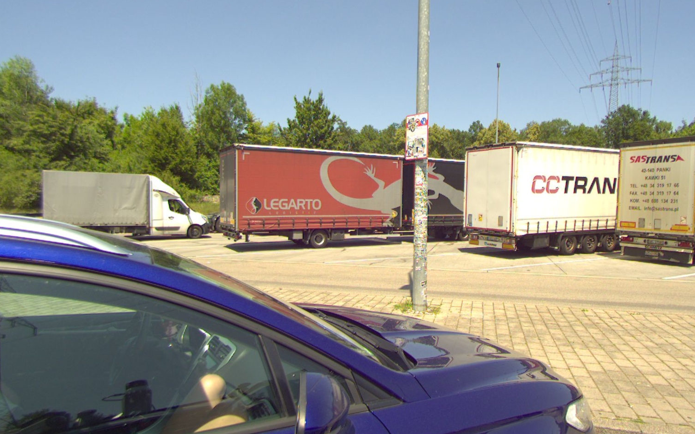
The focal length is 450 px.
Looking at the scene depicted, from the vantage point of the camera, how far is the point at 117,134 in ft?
144

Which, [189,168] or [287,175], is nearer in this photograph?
[287,175]

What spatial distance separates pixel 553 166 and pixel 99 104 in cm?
5039

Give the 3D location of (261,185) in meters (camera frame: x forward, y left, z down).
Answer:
(17.93, 3.38, -1.18)

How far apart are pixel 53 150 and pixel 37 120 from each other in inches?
100.0

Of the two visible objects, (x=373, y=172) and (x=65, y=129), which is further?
(x=65, y=129)

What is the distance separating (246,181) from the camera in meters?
17.6

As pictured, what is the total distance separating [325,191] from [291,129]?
27847mm

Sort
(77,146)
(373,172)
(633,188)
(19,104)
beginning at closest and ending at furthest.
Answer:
(633,188)
(373,172)
(77,146)
(19,104)

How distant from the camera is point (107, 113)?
44.9 meters

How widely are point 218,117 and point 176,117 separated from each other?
19.1 ft

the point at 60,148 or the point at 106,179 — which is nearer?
the point at 106,179

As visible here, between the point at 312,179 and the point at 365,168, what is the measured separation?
2.65 metres

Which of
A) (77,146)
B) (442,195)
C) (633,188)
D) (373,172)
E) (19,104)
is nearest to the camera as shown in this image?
(633,188)

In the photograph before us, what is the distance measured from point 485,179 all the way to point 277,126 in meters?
32.6

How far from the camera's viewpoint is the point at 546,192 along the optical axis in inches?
651

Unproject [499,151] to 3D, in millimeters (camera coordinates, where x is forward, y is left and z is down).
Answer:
(16023, -5414, -2243)

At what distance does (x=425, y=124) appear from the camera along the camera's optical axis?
6.31 meters

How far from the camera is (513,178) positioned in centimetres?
1573

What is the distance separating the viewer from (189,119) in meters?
46.2

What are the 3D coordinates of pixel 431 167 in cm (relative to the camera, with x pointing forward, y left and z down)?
(2203, -411, -232)

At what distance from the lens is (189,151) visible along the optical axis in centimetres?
3868

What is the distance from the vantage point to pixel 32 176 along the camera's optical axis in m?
29.6
